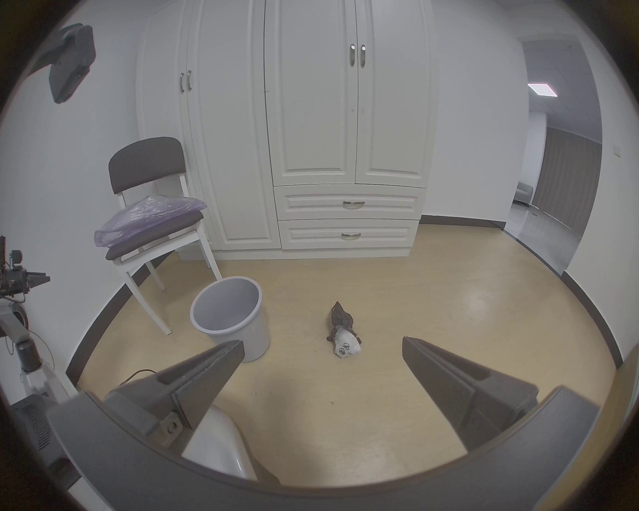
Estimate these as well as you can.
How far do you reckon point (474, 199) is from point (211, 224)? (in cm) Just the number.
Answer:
226.5
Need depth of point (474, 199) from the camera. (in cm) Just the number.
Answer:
133.1
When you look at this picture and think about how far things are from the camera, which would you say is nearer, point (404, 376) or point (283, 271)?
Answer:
point (404, 376)
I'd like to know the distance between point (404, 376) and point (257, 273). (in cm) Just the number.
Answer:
85.4
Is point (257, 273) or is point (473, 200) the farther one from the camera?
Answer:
point (473, 200)
